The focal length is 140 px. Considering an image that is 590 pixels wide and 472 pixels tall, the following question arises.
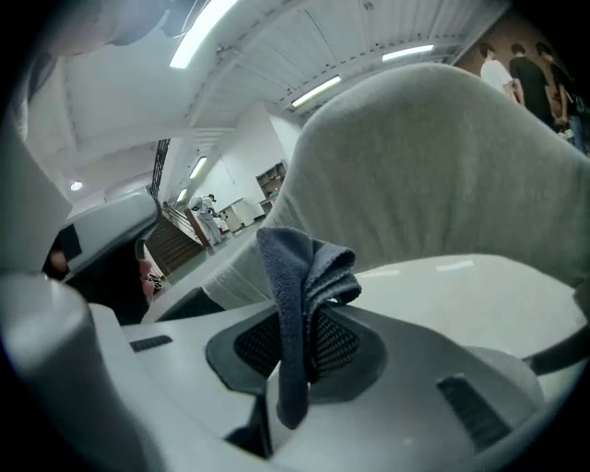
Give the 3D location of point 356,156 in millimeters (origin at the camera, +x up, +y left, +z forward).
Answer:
(98, -74, 160)

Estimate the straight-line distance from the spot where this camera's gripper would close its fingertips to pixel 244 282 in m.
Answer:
0.102

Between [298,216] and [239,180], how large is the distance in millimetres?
4014

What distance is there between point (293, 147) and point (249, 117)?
126.8 centimetres

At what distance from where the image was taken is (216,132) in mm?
2756

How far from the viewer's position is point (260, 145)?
279.4 centimetres

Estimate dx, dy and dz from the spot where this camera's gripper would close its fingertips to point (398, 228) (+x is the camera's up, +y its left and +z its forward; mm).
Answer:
(58, -141, 59)

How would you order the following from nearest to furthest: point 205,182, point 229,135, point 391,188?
point 391,188 → point 229,135 → point 205,182

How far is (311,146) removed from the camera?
17.9 cm

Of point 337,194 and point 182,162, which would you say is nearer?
point 337,194

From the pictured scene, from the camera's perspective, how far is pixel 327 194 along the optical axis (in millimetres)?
187

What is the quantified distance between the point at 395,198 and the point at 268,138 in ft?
10.767

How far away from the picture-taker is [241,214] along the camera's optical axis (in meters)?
3.596

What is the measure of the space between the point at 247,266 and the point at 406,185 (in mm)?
229

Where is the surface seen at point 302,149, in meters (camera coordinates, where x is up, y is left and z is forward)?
(0.119, -0.005, 0.185)

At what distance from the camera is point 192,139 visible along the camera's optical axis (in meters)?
2.398

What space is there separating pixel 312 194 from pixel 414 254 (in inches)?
6.90

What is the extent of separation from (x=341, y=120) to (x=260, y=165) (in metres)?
3.376

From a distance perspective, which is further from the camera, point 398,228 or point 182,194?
point 182,194

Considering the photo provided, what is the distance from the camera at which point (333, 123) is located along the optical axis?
160 millimetres

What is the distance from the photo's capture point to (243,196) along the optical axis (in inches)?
148.92

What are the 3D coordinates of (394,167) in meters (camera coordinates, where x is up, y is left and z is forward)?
(0.078, -0.115, 0.141)

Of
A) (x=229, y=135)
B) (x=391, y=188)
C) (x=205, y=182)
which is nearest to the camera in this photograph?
(x=391, y=188)

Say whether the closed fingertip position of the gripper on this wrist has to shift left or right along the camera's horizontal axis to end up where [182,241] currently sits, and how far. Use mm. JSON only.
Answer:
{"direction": "left", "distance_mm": 3667}

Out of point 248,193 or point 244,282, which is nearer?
point 244,282

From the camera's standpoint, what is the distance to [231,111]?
2.294 m
